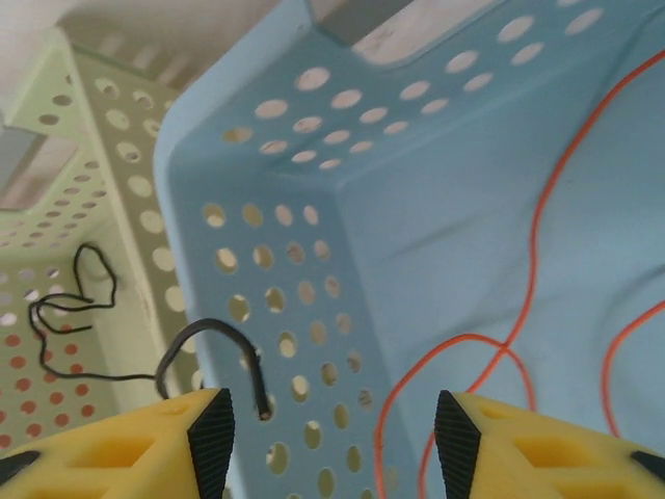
In the left-right direction, the blue basket seen at (356, 222) is displaced from the claw by 0.9 centimeters right.
In its own frame, the gripper should go toward the green basket seen at (79, 96) by 9.1 centimeters left and 6.0 centimeters up.
The depth of the green basket seen at (79, 96) is 14.5 centimeters.
